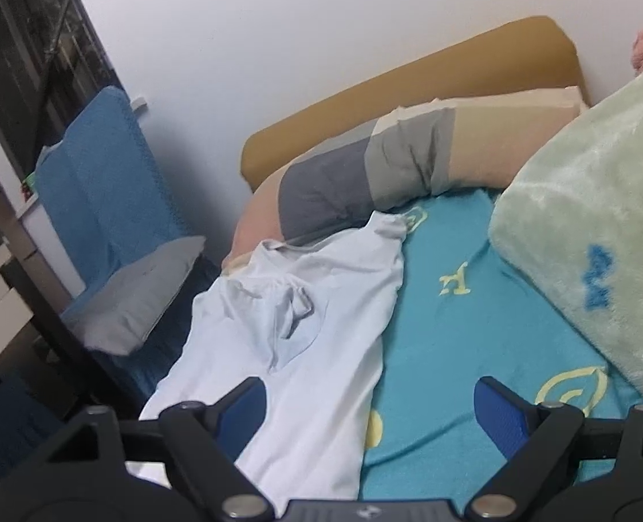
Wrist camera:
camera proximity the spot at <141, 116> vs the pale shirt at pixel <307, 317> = The pale shirt at pixel <307, 317>.
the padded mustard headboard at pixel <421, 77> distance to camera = 853 mm.
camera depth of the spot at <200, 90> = 1143 mm.
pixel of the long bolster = <393, 169>
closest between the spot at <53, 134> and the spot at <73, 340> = The spot at <73, 340>.
